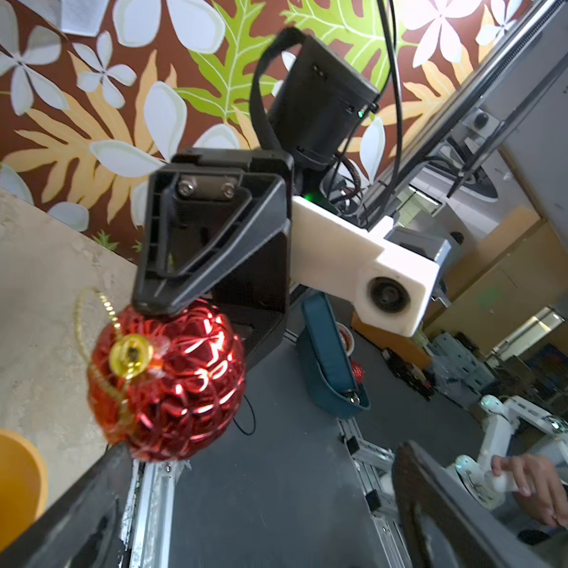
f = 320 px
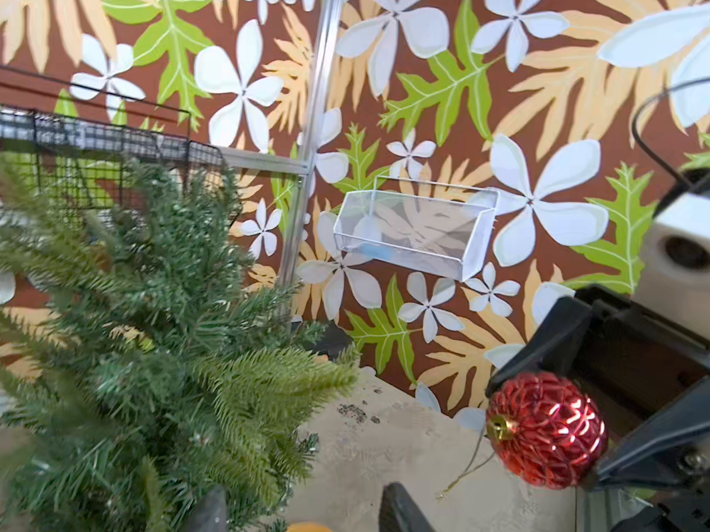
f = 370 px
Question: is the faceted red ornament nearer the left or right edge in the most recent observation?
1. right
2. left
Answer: 1

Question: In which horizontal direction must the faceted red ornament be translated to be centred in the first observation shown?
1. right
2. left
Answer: 1

